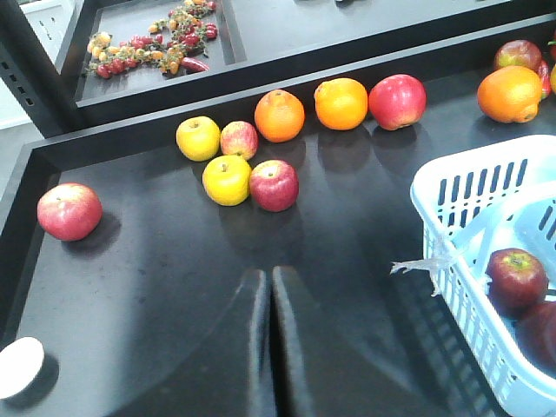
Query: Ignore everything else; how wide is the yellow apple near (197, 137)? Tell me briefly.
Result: Around 7.6 cm across.
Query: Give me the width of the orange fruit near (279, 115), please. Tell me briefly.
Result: Best guess: 8.7 cm.
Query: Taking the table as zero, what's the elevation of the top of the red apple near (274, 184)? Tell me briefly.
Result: Its top is 6.5 cm up.
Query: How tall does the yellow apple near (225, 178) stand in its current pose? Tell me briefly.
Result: I'd say 6.3 cm.
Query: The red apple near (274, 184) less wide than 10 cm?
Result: yes
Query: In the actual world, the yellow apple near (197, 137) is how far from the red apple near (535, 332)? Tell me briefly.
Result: I'd say 55.7 cm.
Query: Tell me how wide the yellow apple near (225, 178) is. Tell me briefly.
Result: Roughly 7.4 cm.
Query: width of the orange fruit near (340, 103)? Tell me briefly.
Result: About 9.1 cm across.
